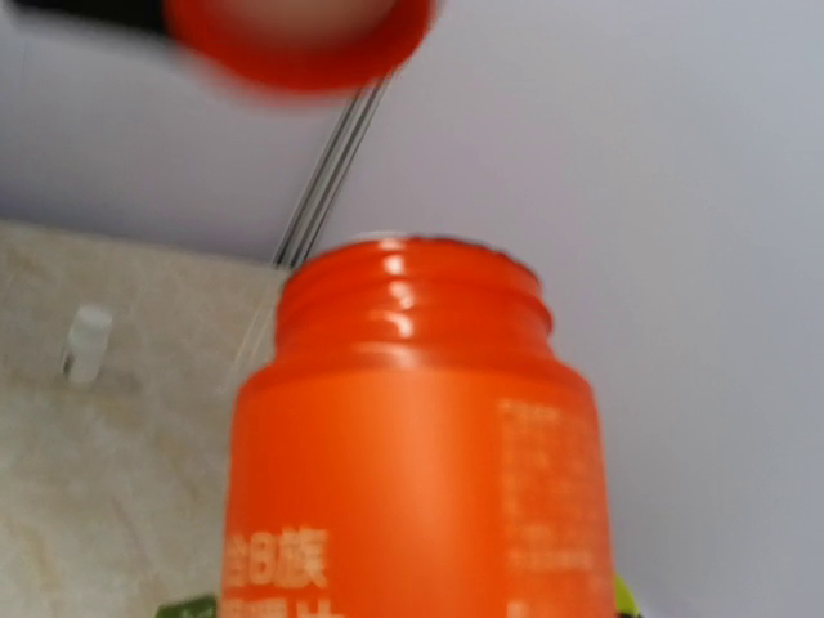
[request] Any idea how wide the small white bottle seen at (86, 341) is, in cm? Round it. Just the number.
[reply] 3
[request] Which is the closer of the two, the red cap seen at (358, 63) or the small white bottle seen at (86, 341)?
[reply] red cap
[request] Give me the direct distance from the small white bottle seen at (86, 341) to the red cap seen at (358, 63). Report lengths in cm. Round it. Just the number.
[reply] 42
